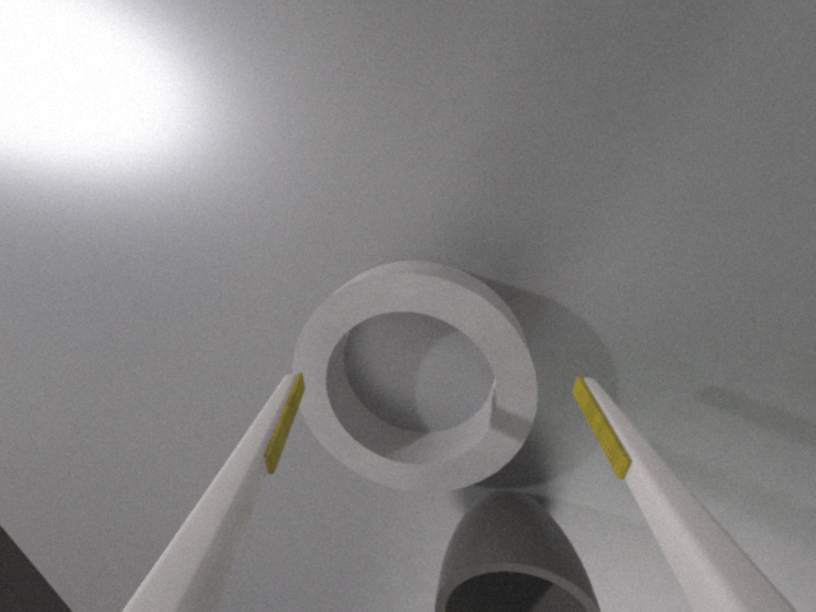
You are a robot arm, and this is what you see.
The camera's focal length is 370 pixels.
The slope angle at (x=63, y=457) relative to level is 0 deg.
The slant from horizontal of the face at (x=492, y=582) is 71 deg.
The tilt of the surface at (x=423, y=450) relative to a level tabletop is 90 deg.
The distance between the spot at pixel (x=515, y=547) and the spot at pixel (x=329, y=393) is 0.102 m.
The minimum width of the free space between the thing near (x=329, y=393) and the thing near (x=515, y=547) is 0.017 m.
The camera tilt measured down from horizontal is 69 deg.
